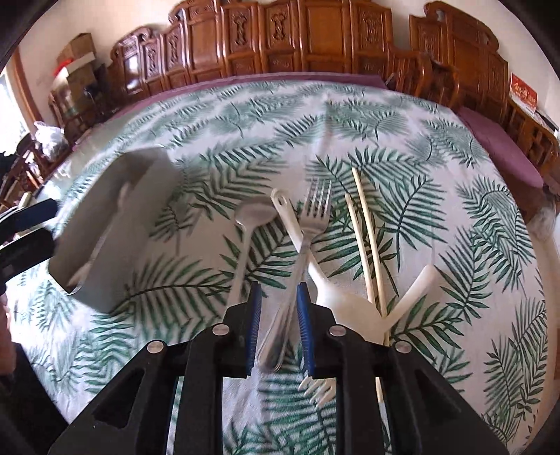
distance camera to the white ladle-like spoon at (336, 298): 14 cm
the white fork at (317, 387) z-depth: 12 cm
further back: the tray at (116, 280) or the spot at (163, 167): the spot at (163, 167)
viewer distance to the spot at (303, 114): 34 cm
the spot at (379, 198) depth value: 21 cm
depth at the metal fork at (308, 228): 20 cm
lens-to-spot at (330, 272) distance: 17 cm
